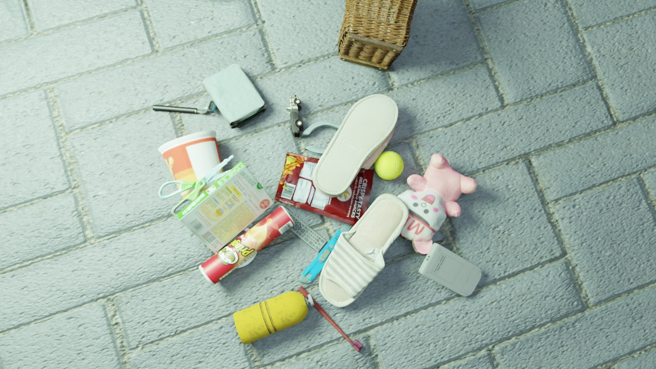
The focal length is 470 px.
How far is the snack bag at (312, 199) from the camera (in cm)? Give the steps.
Opposite edges: (281, 175), (369, 199)
Real span across the line of sight ≈ 20.2 cm
Span in pixels = √((369 − 281)² + (199 − 175)²) = 91 px
Distance from the camera = focal length × real span / span in pixels = 470 × 20.2 / 91 = 104.3 cm
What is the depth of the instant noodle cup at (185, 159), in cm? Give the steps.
Opposite edges: (158, 152), (216, 133)
Real span across the line of sight ≈ 12.9 cm
Span in pixels = √((216 − 158)² + (152 − 133)²) = 61 px
Distance from the camera = focal length × real span / span in pixels = 470 × 12.9 / 61 = 99.4 cm
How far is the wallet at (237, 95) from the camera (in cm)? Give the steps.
Opposite edges: (218, 71), (250, 119)
Real span across the line of sight ≈ 13.2 cm
Span in pixels = √((250 − 218)² + (119 − 71)²) = 58 px
Distance from the camera = focal length × real span / span in pixels = 470 × 13.2 / 58 = 107.0 cm
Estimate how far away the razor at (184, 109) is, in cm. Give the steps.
Opposite edges: (153, 110), (216, 105)
Real span across the line of sight ≈ 14.4 cm
Span in pixels = √((216 − 153)² + (110 − 105)²) = 63 px
Distance from the camera = focal length × real span / span in pixels = 470 × 14.4 / 63 = 107.4 cm
